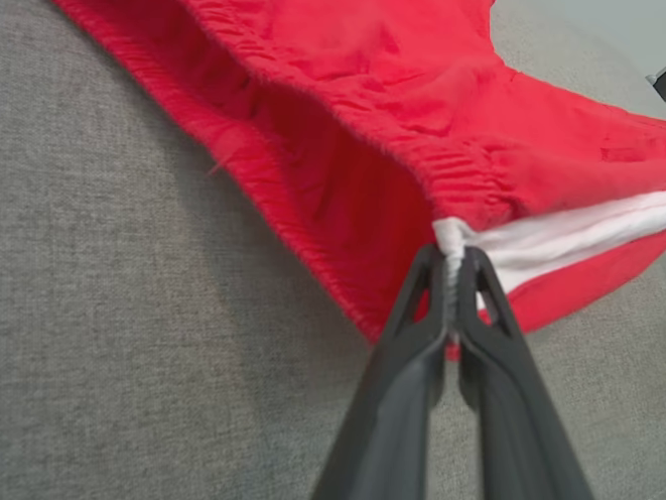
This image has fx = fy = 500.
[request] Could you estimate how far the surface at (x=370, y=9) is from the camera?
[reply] 23.0 cm
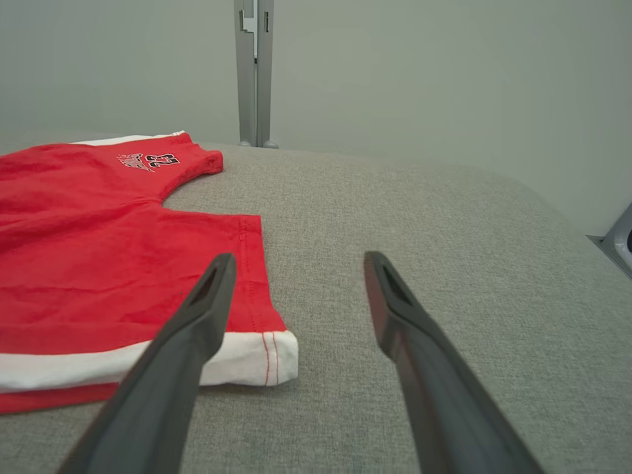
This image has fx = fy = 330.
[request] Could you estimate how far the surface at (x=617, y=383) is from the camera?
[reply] 20.3 cm
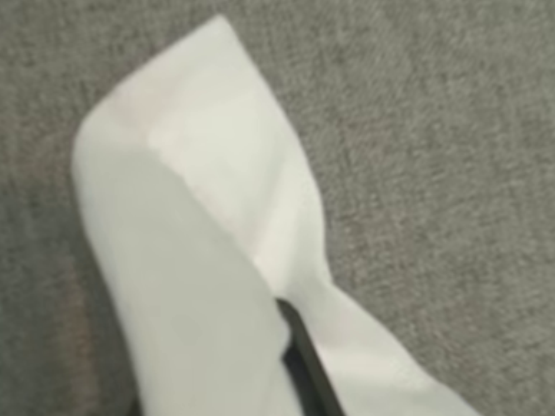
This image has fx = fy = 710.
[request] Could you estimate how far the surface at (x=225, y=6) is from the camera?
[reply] 9.9 cm
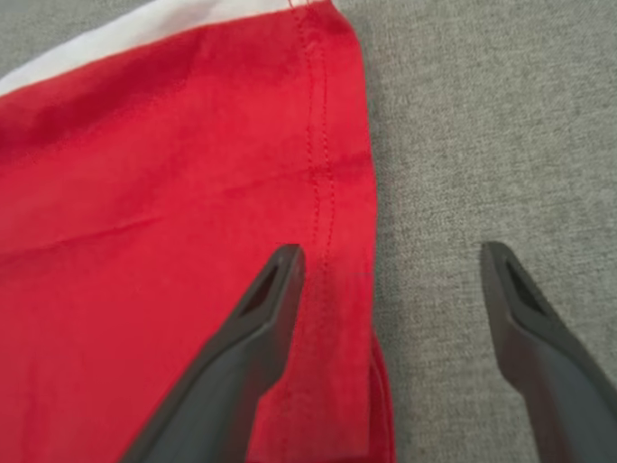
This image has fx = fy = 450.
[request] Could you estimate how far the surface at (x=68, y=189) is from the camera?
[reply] 16.2 cm
